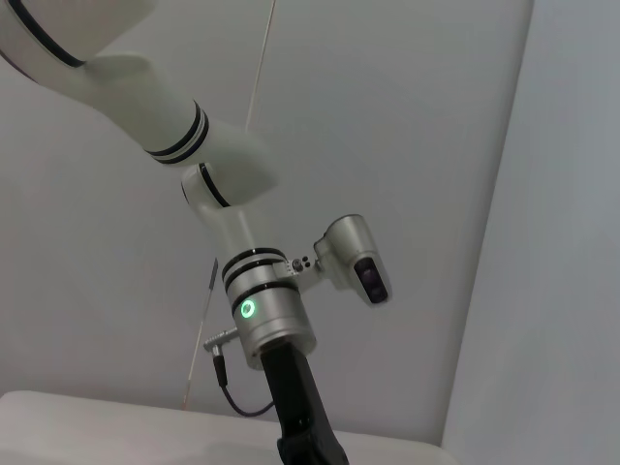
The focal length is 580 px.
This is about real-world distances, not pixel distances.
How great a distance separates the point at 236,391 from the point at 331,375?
12.9cm

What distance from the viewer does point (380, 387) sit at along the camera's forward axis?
0.82 metres

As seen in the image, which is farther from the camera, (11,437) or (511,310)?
(511,310)

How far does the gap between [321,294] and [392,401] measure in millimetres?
185

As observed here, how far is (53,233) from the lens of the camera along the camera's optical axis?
698 millimetres

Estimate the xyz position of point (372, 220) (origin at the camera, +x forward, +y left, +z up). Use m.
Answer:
(0.806, -0.077, 0.020)

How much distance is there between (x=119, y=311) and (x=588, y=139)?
600mm

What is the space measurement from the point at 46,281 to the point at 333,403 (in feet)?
1.30

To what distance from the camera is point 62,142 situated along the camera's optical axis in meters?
0.69

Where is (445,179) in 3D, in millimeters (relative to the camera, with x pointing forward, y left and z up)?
(831, -182, 78)

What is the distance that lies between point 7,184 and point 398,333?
0.53 m

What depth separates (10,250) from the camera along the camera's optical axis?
68.7 centimetres

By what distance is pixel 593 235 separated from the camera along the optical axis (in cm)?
65.6

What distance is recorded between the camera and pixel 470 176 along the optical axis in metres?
0.84

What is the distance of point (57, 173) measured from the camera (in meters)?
0.69

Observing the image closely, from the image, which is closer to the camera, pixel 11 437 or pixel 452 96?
pixel 11 437

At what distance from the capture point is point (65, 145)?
2.274ft

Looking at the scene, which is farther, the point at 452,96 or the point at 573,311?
the point at 452,96

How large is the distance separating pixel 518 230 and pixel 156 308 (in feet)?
1.57

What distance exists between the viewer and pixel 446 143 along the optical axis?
0.83 m

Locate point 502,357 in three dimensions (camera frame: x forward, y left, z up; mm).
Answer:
(746, -235, -156)
